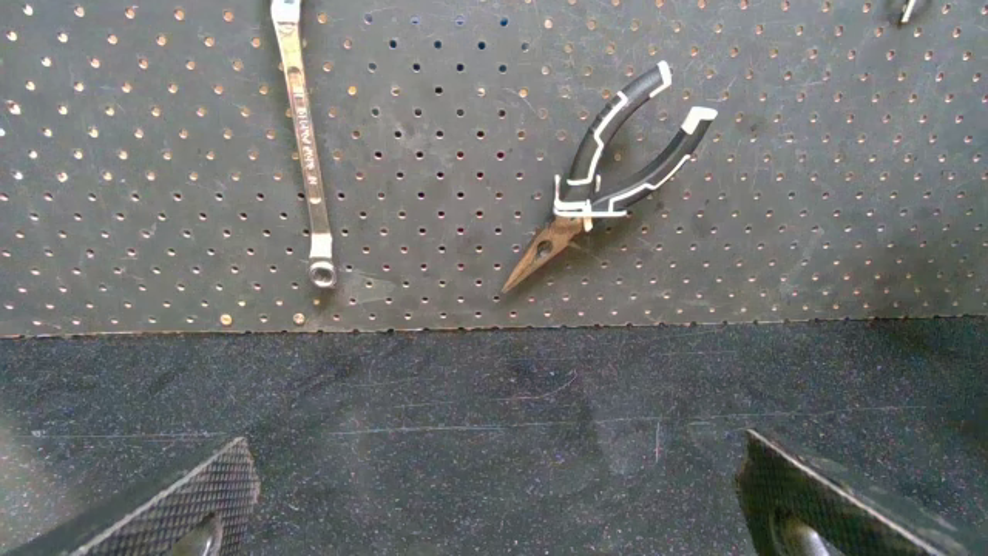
Pointing the fingers straight at the pliers at pixel (585, 159) calls for a shift of five centimetres right and zero centimetres up.
For the fingertips to be even with the pliers at pixel (585, 159), the arm must advance twenty-three centimetres.
Along the gripper's pointing direction, the wrench at pixel (306, 141) lies ahead of the fingertips by twenty-two centimetres.
In the camera picture, the vertical way to aim at the wrench at pixel (306, 141) is up.
Aligning the TCP with the wrench at pixel (306, 141) requires a shift to the left.
